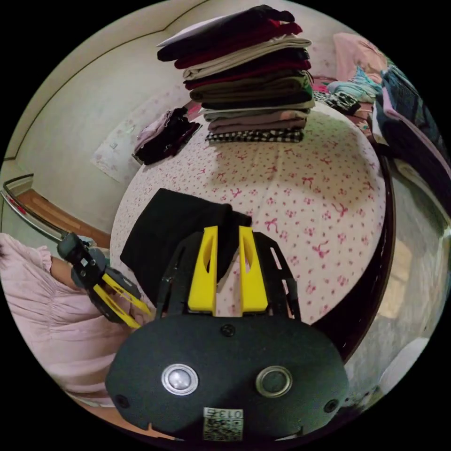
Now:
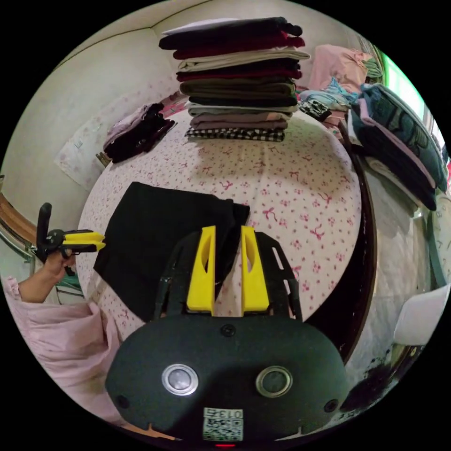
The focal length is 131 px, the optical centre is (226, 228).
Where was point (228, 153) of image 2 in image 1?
[242, 158]
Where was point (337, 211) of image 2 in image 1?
[351, 226]
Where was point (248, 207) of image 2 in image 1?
[250, 216]
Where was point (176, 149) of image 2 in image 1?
[198, 153]
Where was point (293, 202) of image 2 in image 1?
[300, 213]
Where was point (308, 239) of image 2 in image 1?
[308, 257]
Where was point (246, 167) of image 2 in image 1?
[258, 172]
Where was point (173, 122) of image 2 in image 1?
[198, 125]
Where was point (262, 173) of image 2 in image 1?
[272, 179]
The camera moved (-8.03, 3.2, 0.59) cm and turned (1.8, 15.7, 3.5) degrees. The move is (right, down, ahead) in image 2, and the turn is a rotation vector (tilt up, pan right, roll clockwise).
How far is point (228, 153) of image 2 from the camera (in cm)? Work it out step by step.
In image 1: (242, 158)
Lens distortion: too large to triangulate
Depth: about 42.0 cm
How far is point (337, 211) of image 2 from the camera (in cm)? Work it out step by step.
In image 1: (351, 226)
Lens distortion: too large to triangulate
Depth: about 25.9 cm
